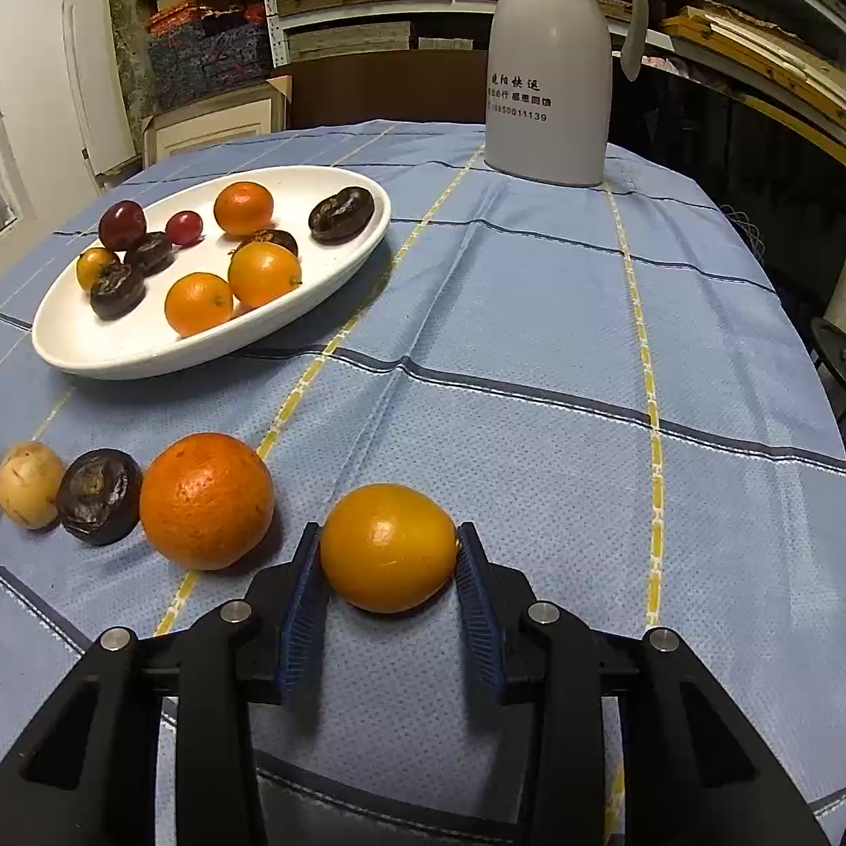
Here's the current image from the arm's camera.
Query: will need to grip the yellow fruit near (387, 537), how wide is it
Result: About 1.4 inches across.
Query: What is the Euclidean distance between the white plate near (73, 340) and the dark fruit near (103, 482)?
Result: ~5.9 inches
